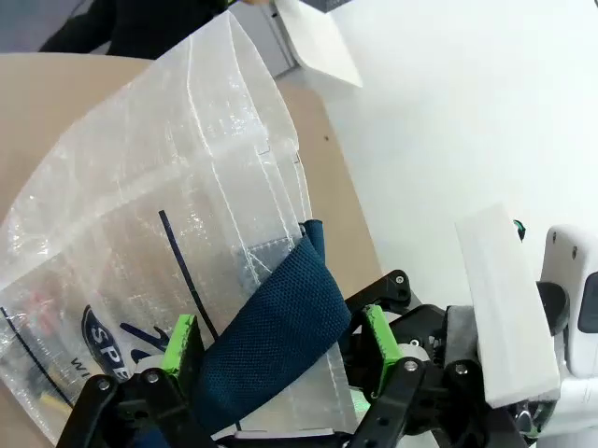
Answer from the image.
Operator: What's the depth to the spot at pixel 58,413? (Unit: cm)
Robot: About 22.1 centimetres.
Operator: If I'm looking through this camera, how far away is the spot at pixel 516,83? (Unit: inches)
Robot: About 42.8 inches.
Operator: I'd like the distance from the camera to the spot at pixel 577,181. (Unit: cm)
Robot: About 106.9 centimetres.
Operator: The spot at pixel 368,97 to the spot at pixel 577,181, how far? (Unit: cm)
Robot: About 99.8 centimetres.
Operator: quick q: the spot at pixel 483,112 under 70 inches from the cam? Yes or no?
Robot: Yes.
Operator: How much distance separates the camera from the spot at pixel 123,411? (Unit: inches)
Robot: About 3.4 inches.
